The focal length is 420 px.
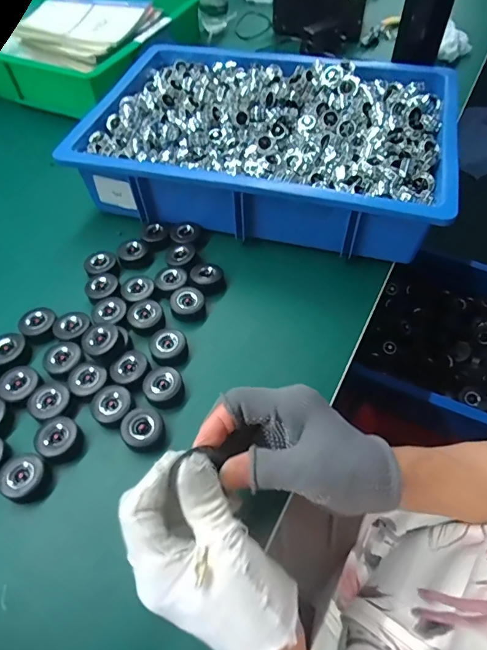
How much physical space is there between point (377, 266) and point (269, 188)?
6.45 inches

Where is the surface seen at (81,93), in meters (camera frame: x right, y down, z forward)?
(-0.243, -0.347, 0.647)

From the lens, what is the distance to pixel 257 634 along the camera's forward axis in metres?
0.23

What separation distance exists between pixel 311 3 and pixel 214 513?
0.90 meters

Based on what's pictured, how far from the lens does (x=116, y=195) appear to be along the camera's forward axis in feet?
1.74

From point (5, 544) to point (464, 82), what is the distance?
0.99 m

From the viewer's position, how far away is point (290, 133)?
0.57 metres

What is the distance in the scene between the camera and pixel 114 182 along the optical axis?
51.4 centimetres

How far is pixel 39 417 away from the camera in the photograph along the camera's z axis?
38.7cm

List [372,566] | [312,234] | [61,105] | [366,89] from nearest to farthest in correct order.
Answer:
[372,566] → [312,234] → [366,89] → [61,105]

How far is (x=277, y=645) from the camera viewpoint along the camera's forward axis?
0.23 meters

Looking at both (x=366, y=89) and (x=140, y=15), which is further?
(x=140, y=15)

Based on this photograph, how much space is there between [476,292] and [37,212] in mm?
711

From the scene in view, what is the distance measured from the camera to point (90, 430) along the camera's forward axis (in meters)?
0.39

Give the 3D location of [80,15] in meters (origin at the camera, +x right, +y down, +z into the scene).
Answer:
(-0.270, -0.512, 0.715)

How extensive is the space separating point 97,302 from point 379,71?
18.97 inches

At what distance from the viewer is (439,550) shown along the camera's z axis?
35.7 centimetres

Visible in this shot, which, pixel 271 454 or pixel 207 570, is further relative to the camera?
pixel 271 454

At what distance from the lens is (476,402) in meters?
0.63

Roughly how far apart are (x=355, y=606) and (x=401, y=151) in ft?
1.51

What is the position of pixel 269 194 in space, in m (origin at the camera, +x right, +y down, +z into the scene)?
(0.028, -0.136, 0.446)

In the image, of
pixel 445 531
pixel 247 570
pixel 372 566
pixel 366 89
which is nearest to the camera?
pixel 247 570

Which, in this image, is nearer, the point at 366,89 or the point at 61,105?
the point at 366,89
